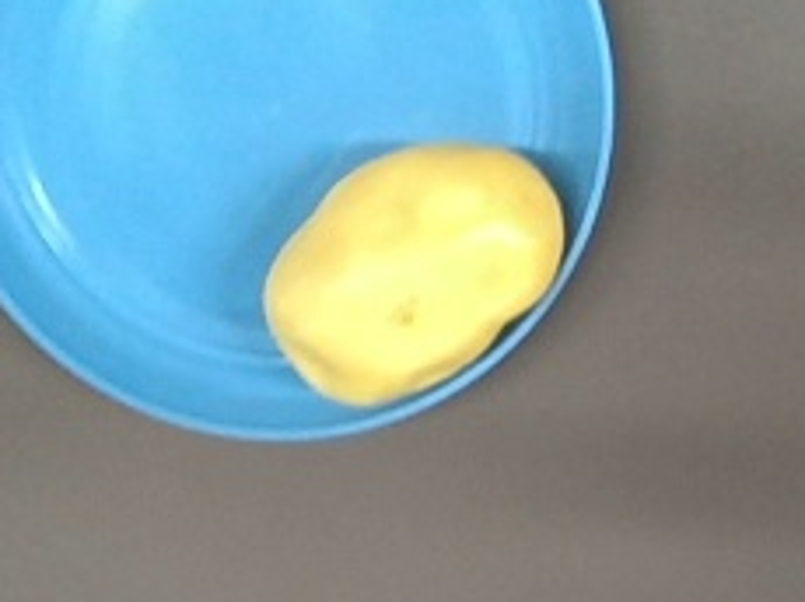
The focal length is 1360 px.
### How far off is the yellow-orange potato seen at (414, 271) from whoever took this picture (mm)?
380 millimeters.

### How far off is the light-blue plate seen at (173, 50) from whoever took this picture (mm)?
401 millimeters.

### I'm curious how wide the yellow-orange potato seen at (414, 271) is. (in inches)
Somewhere near 2.5 inches.

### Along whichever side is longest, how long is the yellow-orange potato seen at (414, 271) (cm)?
Around 9.1 centimeters long.

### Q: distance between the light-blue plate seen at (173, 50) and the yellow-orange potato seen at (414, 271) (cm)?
approx 10.2 centimeters

